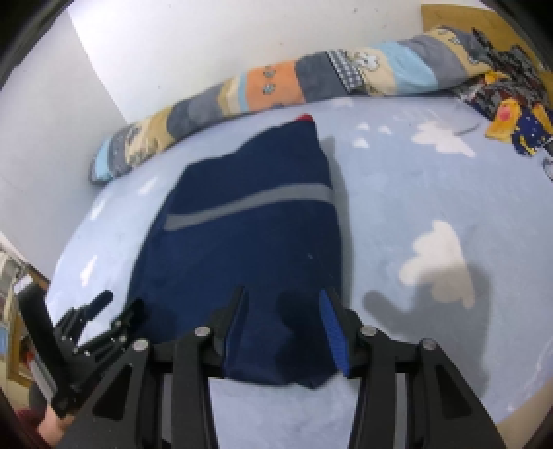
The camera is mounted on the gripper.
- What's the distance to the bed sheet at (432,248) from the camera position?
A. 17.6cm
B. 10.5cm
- A
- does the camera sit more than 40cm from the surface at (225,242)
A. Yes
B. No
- B
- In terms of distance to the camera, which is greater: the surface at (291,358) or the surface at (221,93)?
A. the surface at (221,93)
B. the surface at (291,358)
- A
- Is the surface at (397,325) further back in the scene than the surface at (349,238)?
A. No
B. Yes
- A
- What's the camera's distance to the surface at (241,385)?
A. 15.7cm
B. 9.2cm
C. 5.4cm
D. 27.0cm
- A
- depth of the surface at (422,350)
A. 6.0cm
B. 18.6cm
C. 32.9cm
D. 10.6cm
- A
